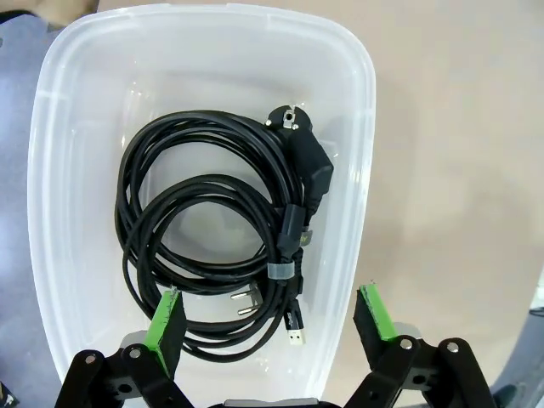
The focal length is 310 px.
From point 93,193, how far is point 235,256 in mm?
139

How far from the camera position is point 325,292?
0.632 feet

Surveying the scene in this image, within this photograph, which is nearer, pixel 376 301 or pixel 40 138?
pixel 376 301

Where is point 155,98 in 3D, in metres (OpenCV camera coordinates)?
(-0.104, -0.098, 0.250)

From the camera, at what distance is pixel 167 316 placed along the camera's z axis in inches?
4.46

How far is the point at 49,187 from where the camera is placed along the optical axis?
17.6cm

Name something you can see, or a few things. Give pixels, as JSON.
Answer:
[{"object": "clear bin", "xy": [357, 127]}]

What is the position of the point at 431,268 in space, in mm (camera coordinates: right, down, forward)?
(172, 64, 297)

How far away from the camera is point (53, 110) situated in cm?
16.4

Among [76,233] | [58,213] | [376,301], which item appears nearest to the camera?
[376,301]

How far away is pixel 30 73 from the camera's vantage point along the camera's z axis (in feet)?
3.25

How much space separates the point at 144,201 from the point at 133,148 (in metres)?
0.06

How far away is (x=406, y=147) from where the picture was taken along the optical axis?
0.27 metres

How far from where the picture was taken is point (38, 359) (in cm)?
126.9

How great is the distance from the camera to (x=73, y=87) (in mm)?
175

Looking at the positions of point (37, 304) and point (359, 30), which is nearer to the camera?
point (359, 30)

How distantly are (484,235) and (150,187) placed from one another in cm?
35.7

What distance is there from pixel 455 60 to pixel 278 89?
19.6 cm
